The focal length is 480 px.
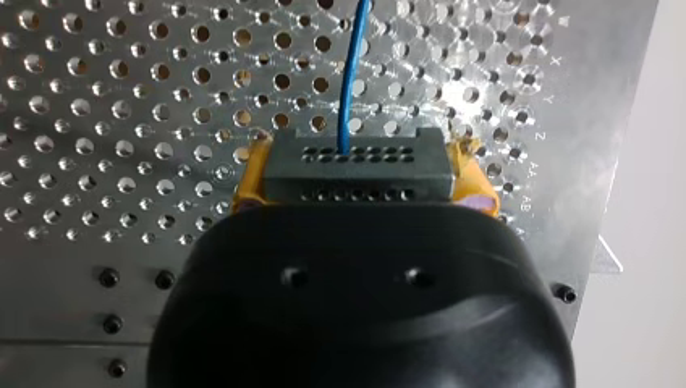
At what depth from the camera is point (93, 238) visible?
26.9 centimetres

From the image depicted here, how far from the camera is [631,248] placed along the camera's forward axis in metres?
0.321

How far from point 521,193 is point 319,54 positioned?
5.47 inches

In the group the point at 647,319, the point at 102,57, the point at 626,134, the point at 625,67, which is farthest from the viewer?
the point at 647,319

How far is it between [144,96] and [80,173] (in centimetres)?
5.5

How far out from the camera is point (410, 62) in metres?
0.252

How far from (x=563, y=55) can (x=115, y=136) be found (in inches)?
9.39

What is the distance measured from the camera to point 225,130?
0.256m

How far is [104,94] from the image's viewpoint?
0.245m

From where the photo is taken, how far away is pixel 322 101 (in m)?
0.254

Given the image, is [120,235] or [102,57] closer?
[102,57]

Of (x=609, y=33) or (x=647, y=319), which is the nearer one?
(x=609, y=33)

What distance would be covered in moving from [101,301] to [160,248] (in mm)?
49

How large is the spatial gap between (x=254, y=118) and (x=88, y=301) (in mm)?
145

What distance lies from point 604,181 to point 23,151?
318 mm

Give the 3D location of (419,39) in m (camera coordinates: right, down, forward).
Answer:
(0.040, -0.082, 0.248)

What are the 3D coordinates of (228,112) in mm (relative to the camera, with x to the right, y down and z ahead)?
(-59, -45, 253)

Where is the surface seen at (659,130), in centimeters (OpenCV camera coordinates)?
(19.1, -4.1, 29.2)

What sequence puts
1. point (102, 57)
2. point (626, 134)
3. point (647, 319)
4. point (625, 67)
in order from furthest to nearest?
point (647, 319) > point (626, 134) > point (625, 67) > point (102, 57)

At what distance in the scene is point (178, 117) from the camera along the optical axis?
0.251 meters

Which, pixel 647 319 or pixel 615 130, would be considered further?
pixel 647 319

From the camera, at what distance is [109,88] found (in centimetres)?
24.4

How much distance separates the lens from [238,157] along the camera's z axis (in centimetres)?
26.2
